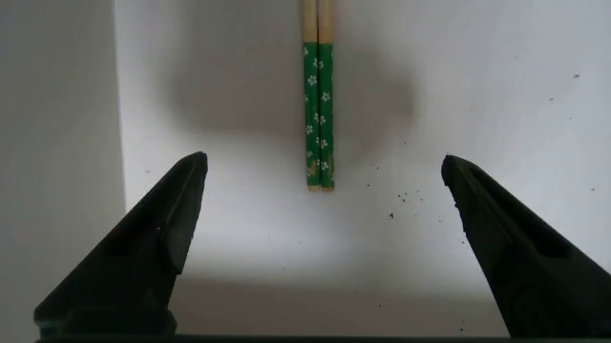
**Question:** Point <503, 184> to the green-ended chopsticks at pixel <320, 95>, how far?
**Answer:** approximately 11.1 cm

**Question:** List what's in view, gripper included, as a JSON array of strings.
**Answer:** ["pair of chopsticks", "pale surface", "dark specks", "left black gripper finger", "right black gripper finger"]

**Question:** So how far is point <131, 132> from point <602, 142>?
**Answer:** approximately 24.6 cm

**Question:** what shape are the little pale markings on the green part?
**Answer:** They're shaped like small flowers.

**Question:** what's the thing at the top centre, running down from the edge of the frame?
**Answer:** a pair of chopsticks

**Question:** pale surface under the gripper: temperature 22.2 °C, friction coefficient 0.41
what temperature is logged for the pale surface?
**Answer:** The pale surface is logged at 22.2 °C.

